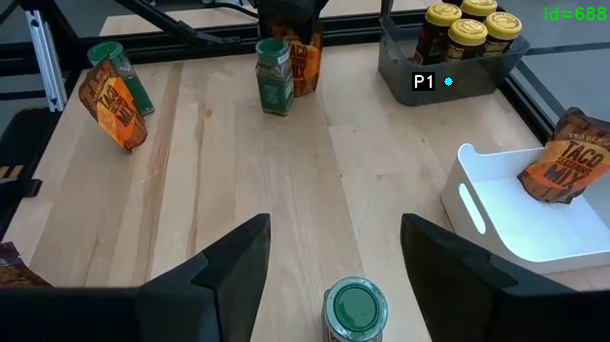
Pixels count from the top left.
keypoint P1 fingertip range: 43.0 cm
